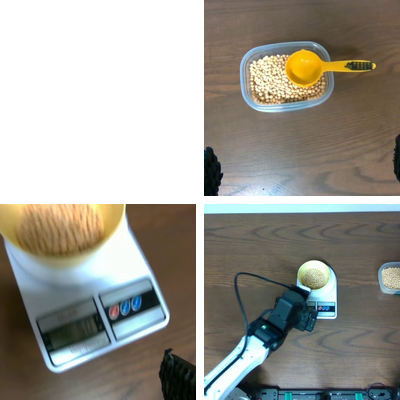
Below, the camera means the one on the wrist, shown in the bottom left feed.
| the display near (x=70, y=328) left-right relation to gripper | left |
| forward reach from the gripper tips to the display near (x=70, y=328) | 0.088 m |
